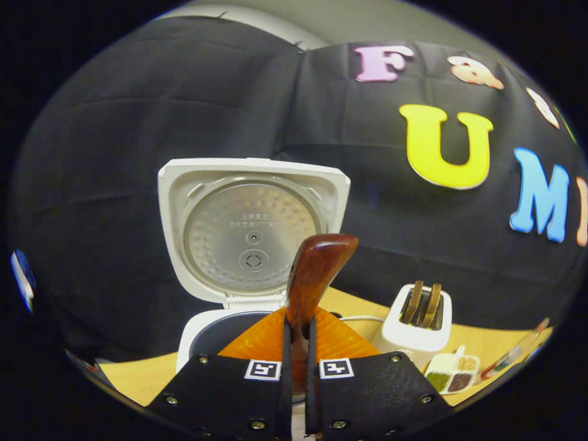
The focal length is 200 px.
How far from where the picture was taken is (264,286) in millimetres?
272

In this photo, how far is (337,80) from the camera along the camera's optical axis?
73.1 cm

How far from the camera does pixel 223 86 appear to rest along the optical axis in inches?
27.36

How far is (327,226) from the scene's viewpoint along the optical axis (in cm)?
26.6

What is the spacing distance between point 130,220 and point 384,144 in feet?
3.555

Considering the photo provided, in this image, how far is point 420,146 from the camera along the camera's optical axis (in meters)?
0.535

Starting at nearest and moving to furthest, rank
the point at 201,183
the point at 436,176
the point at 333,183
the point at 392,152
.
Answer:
1. the point at 201,183
2. the point at 333,183
3. the point at 436,176
4. the point at 392,152

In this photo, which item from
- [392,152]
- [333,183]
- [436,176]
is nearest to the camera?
[333,183]

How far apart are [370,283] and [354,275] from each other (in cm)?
8.4

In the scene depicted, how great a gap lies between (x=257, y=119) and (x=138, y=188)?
0.677 meters

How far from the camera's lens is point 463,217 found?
1.654 ft

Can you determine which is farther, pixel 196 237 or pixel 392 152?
pixel 392 152

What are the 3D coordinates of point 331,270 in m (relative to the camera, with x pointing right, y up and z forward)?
(0.018, -0.028, 0.093)

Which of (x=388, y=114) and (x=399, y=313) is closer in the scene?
(x=399, y=313)

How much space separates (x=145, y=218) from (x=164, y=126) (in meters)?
0.452

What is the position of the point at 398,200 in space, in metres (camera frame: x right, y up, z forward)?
(0.387, 0.086, 0.656)

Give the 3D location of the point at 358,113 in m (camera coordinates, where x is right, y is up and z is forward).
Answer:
(0.276, 0.535, 0.709)

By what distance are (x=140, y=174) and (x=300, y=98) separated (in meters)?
0.896

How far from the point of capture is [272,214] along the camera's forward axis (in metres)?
0.236

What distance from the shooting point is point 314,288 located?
0.096m

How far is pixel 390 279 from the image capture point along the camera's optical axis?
28.21 inches

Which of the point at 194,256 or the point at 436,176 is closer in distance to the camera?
the point at 194,256

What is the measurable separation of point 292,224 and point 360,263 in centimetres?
64.1
